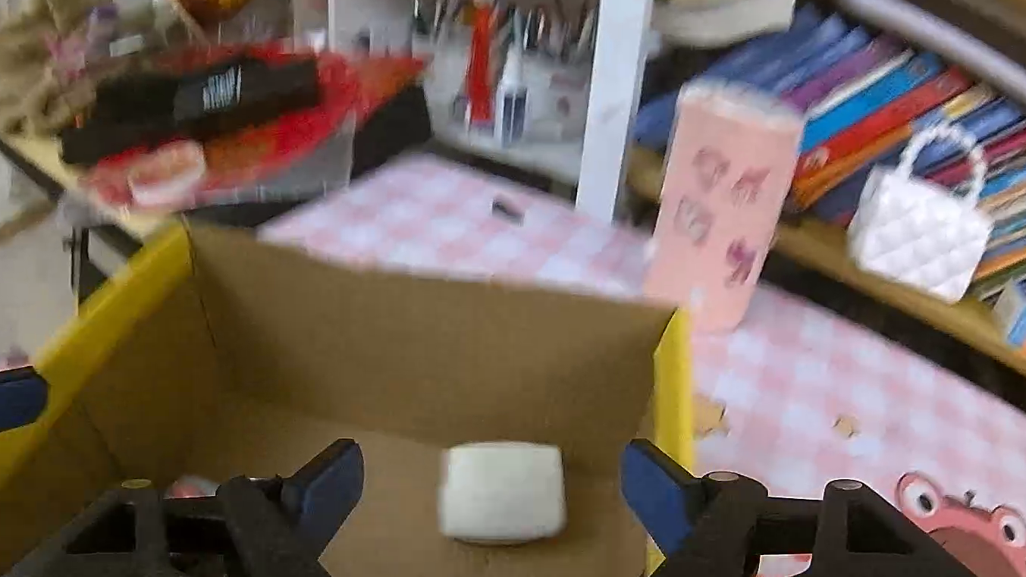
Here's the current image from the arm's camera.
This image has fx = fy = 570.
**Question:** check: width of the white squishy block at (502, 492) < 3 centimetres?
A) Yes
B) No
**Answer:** B

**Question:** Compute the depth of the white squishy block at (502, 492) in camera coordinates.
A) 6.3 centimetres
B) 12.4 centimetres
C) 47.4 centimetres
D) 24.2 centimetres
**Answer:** D

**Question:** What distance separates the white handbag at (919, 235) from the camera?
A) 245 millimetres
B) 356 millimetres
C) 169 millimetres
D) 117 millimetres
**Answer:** B

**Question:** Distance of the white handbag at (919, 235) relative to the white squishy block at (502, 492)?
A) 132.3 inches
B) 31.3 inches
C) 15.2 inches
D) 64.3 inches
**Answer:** C

